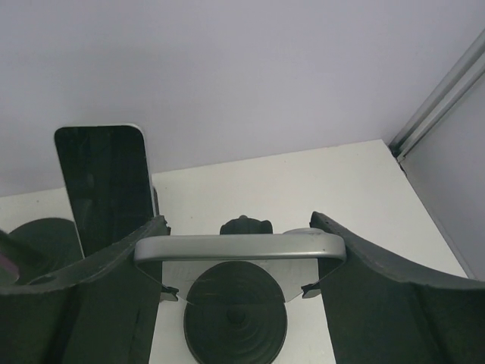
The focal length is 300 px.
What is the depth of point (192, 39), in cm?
27.6
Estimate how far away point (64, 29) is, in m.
0.241
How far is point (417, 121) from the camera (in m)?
0.473
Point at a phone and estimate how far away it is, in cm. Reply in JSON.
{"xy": [103, 161], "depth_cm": 24.1}
